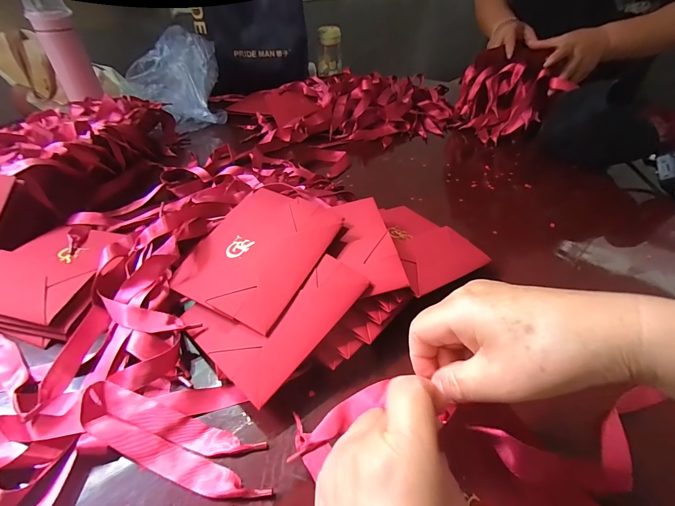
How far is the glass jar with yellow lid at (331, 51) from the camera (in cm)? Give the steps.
Edges: (329, 25), (329, 76)
Physical span ≈ 14.3 cm
Span in the image = 76 - 25 = 51 px
Focal length ≈ 340 px
Distance = focal length * physical span / span in the image = 340 * 14.3 / 51 = 95.3 cm
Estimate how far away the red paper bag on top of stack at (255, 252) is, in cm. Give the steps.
Edges: (298, 197), (217, 313)
Physical span ≈ 14.6 cm
Span in the image = sqrt((298 - 217)^2 + (313 - 197)^2) = 141 px
Distance = focal length * physical span / span in the image = 340 * 14.6 / 141 = 35.2 cm
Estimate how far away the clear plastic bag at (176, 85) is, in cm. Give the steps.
Edges: (179, 25), (179, 132)
Physical span ≈ 24.1 cm
Span in the image = 132 - 25 = 107 px
Distance = focal length * physical span / span in the image = 340 * 24.1 / 107 = 76.6 cm
